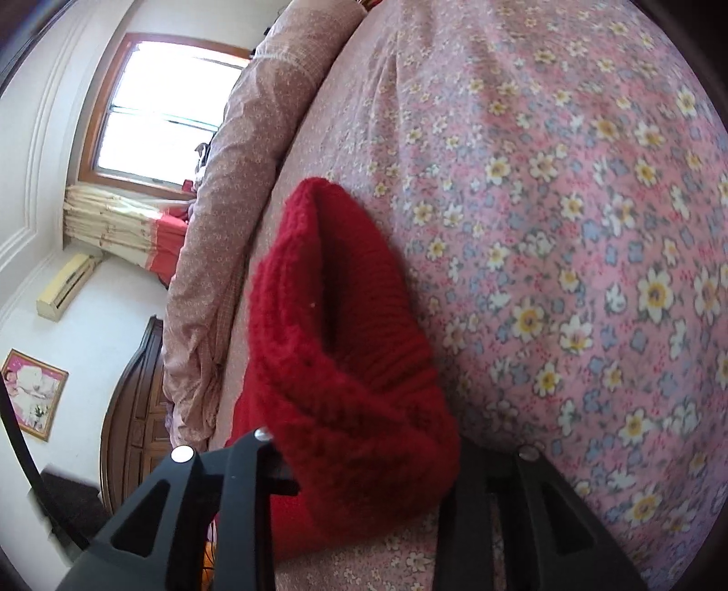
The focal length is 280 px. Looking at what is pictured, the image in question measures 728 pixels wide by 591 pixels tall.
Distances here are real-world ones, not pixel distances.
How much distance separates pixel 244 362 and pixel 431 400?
43.1cm

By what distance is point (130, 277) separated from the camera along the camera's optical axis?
212.1cm

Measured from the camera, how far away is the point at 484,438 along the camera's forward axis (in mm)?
78

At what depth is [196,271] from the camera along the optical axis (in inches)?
21.10

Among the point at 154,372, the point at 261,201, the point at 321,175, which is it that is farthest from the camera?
the point at 154,372

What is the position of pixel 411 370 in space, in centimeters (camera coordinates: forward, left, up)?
(9.0, -2.0, -2.0)

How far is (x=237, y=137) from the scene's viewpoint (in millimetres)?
448

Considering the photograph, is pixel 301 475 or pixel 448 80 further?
pixel 448 80

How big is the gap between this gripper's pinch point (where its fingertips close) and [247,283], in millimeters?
482

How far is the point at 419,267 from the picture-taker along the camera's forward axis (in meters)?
0.116

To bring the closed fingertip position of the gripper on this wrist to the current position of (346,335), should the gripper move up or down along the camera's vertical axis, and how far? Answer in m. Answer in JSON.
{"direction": "up", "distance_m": 0.028}

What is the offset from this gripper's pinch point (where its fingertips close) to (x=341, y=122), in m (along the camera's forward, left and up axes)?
(0.131, 0.013, 0.247)

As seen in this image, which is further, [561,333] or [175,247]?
[175,247]

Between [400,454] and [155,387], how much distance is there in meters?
2.003

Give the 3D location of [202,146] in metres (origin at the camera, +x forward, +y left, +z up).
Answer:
(1.898, 1.326, 1.454)

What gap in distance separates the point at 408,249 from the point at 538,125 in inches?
3.17

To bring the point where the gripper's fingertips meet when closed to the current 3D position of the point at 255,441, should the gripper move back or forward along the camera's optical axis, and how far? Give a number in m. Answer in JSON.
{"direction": "back", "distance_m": 0.051}

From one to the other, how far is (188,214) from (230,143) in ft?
7.084

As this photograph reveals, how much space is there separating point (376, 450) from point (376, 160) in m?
0.167

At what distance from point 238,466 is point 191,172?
2.948m

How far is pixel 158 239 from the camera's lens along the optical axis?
208.9 cm

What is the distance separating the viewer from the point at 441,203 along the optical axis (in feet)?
0.357

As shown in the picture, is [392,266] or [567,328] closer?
[567,328]

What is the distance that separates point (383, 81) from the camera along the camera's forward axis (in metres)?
0.179

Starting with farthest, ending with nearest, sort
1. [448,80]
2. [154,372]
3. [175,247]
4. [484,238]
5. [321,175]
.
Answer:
[175,247]
[154,372]
[321,175]
[448,80]
[484,238]

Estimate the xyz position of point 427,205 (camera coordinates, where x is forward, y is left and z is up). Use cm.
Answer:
(11.7, -3.4, 4.8)

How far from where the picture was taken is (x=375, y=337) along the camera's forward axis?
0.100 metres
